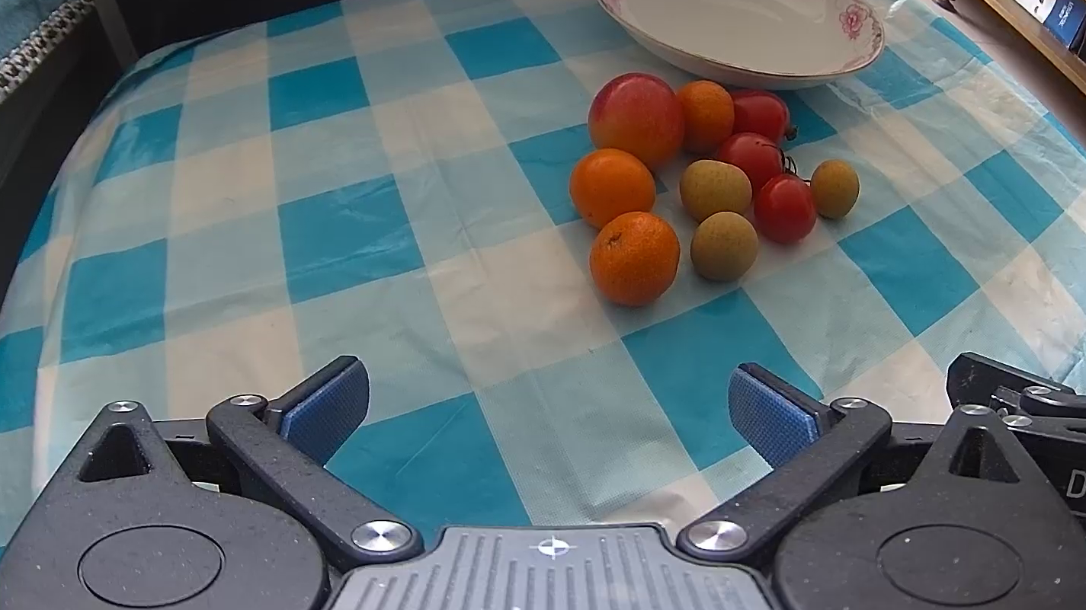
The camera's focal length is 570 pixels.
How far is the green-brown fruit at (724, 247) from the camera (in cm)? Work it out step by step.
True size ≈ 2.7 cm
Endpoints: (724, 212), (724, 282)
Size in pixels = 282 - 212 = 70 px
Distance from the camera = focal length * true size / size in pixels = 570 * 2.7 / 70 = 22.0 cm
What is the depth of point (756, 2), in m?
0.358
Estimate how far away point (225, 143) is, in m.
0.265
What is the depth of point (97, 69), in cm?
36.6
